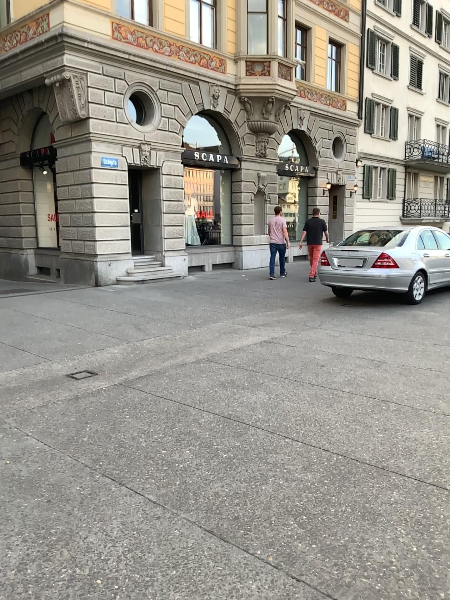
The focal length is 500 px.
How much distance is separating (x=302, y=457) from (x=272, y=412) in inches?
30.8

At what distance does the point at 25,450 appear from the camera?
3.35m

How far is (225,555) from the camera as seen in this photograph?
2.23m

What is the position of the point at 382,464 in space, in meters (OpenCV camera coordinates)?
(0.95, 1.00, 3.03)

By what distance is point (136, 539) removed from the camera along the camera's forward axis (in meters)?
2.36

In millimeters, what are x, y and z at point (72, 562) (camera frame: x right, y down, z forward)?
(-679, 1171, 2217)

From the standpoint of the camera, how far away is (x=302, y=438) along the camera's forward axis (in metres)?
3.43

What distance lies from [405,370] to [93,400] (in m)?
2.92

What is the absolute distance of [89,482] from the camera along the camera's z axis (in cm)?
289

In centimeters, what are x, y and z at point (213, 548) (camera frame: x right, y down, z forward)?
(-6, 114, 228)

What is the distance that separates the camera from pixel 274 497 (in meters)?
2.69

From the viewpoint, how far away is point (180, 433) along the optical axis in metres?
3.54

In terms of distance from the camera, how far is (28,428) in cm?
368

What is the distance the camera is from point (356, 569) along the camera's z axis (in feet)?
6.97

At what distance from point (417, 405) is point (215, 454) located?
175 cm
